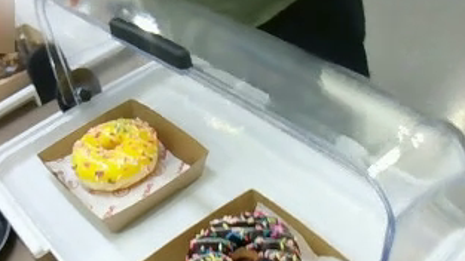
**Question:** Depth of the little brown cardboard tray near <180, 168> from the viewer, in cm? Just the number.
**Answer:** 53.7

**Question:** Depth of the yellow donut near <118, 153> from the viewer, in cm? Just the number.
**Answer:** 52.4

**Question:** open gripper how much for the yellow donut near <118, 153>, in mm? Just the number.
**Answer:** 89

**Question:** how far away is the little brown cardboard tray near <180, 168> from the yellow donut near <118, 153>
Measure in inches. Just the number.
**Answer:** 2.5

